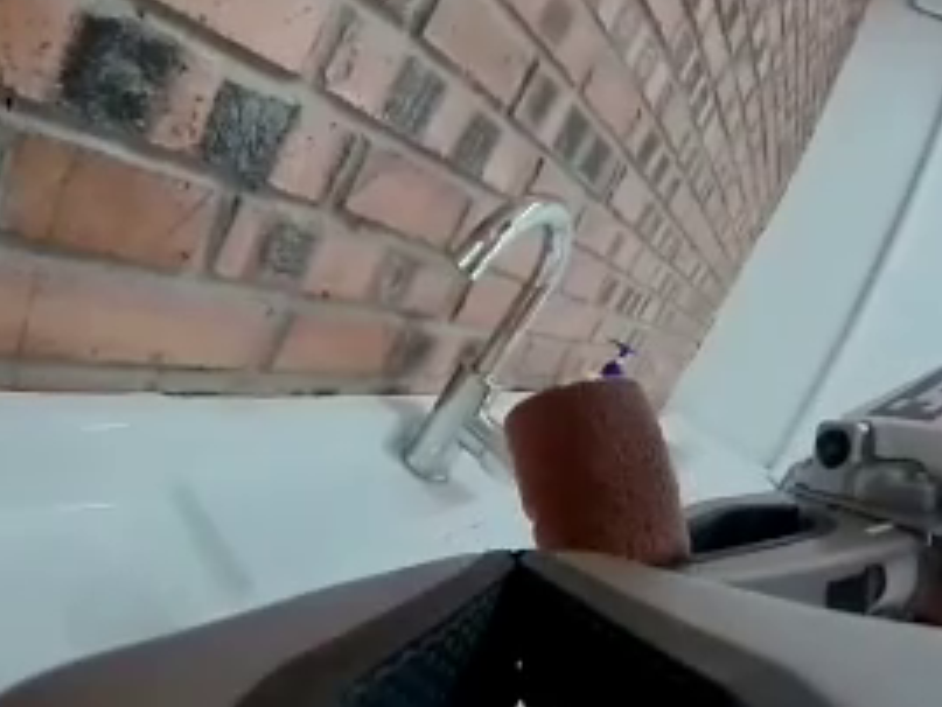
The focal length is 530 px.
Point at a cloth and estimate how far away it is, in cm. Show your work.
Pixel: (597, 467)
Endpoints: (520, 499), (666, 450)
Size in pixels = sqrt((666 - 520)**2 + (499 - 450)**2) = 154 px
True size ~ 5.2 cm
Depth = focal length * true size / size in pixels = 530 * 5.2 / 154 = 17.9 cm
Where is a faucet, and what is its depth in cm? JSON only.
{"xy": [460, 414], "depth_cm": 45.1}
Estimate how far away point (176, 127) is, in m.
0.228
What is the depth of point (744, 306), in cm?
151.0
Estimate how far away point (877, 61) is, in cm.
143.9
